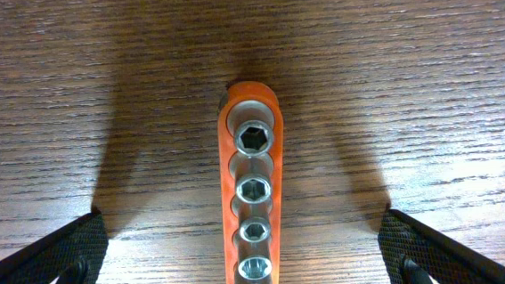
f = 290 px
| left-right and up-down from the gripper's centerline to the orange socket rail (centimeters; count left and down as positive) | [-0.2, -4.8] |
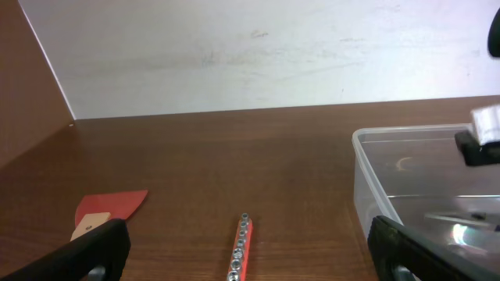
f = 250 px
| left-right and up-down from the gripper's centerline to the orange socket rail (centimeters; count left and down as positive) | [0.8, 14.6] |
